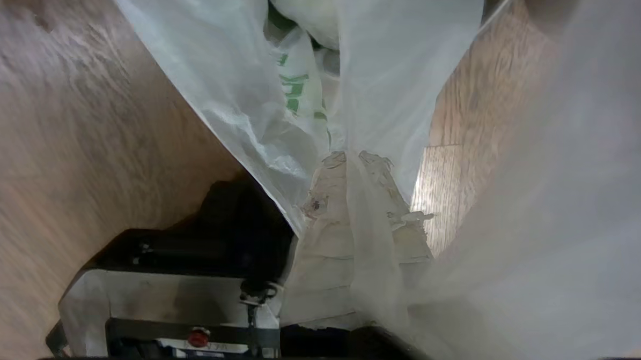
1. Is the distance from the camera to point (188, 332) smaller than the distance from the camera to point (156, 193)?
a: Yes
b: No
a
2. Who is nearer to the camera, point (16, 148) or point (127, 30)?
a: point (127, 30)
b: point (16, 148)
a
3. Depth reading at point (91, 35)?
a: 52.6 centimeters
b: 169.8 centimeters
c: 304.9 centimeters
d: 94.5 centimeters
a
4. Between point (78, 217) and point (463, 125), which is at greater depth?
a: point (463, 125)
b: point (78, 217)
b
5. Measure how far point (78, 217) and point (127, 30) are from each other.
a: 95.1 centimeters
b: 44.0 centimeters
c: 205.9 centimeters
b
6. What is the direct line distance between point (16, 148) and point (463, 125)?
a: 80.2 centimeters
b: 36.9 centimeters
a
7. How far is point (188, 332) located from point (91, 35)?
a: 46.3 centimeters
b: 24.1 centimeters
a
